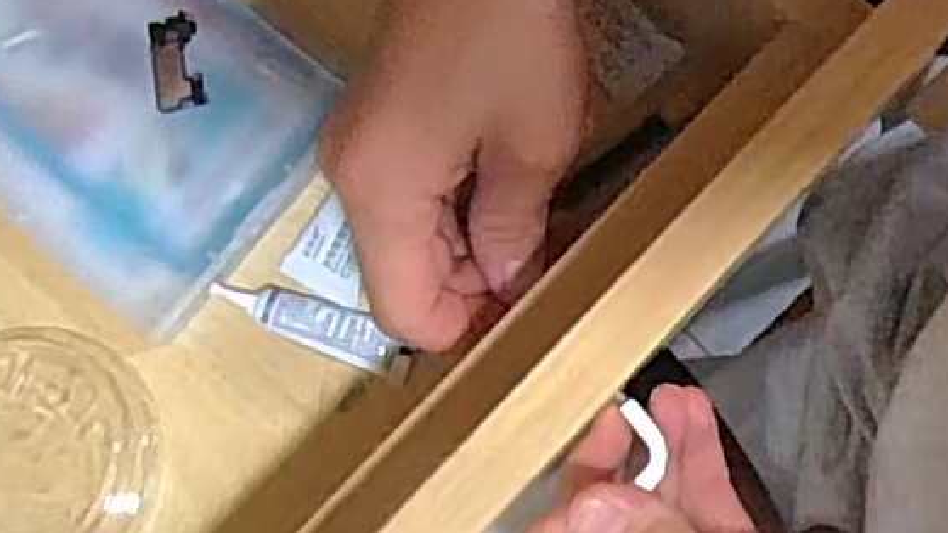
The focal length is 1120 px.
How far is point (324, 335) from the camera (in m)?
0.363
